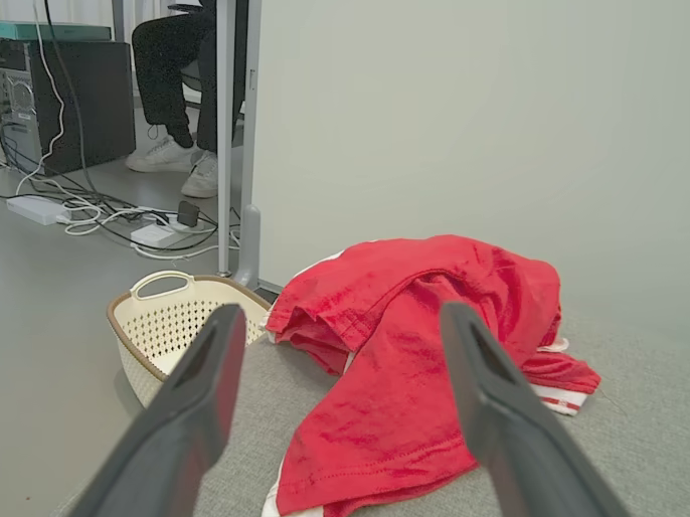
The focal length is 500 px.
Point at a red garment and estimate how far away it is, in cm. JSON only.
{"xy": [378, 453], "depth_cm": 27.0}
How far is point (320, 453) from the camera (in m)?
0.266
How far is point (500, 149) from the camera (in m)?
0.798
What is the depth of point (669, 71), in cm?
66.3
